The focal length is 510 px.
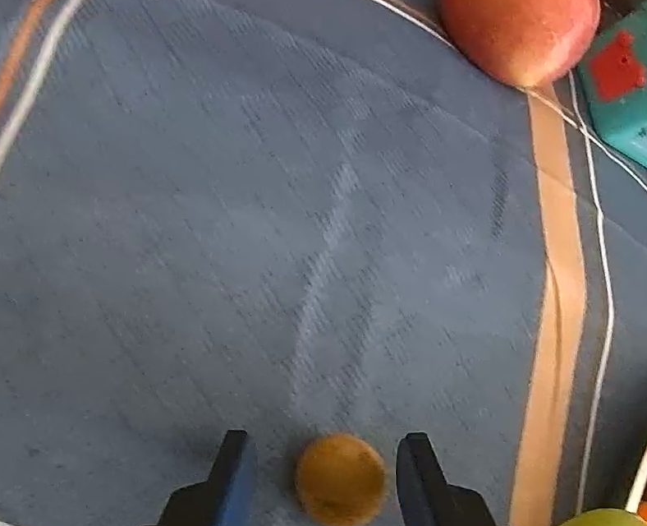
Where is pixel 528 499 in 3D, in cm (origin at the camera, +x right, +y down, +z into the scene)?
(7.7, 8.6, 16.1)

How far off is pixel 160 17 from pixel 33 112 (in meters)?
0.053

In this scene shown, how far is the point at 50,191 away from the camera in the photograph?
121mm

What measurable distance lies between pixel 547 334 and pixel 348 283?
0.086 m

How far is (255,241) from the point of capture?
5.56 inches

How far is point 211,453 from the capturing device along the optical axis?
12.1cm

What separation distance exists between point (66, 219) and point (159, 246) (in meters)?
0.027

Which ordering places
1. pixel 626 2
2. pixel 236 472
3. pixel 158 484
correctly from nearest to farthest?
pixel 236 472
pixel 158 484
pixel 626 2

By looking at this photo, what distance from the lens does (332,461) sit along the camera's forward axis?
120mm

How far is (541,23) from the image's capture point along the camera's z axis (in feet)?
0.586

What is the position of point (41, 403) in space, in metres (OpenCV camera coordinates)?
(-0.069, 0.033, 0.106)

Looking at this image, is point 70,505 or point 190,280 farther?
point 190,280

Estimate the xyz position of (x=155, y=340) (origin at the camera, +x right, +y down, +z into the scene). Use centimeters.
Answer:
(-4.3, 1.9, 12.3)

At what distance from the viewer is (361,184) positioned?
16.1 centimetres

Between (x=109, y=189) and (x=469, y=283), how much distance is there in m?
0.119

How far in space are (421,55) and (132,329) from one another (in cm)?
15.6

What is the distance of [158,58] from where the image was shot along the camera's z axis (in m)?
0.143

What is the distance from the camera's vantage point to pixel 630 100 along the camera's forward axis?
0.233 m

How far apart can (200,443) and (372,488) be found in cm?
4.6

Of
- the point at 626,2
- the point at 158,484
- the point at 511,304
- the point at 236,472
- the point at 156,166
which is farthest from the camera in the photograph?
the point at 626,2

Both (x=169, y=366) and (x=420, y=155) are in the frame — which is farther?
(x=420, y=155)

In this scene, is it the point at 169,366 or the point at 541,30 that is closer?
the point at 169,366

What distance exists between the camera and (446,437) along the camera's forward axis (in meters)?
0.152
